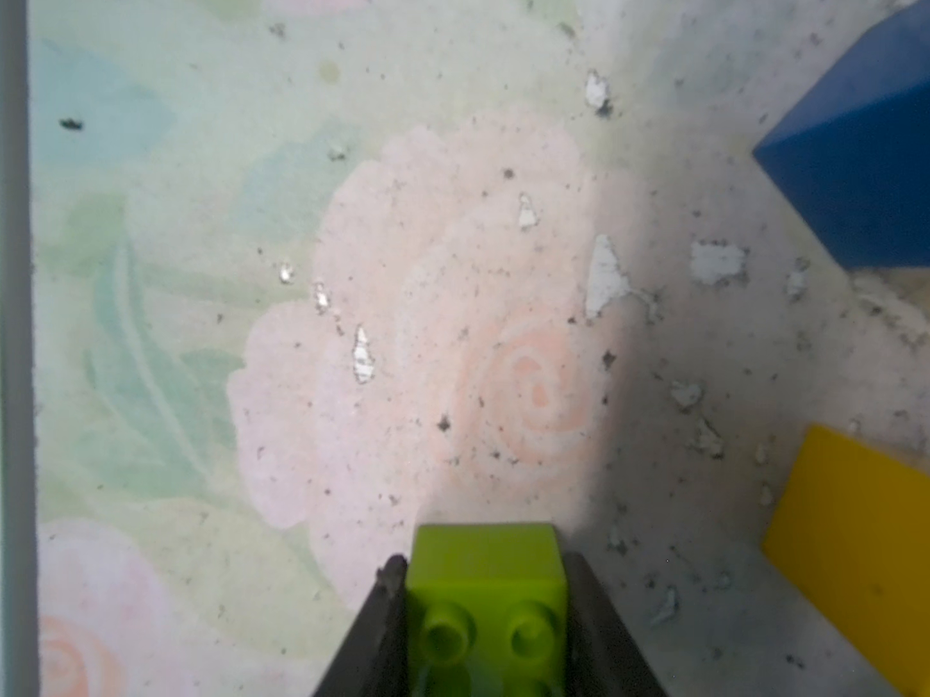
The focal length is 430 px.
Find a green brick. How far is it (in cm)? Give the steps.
Pixel: (488, 578)
Edges: (407, 610), (566, 610)
Apparent size = 566 - 407 = 159 px
True size ≈ 3.0 cm
Depth = focal length · true size / apparent size = 430 · 3.0 / 159 = 8.1 cm
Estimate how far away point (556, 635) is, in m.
0.079
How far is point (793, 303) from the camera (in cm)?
9.5
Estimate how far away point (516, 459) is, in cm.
9.9
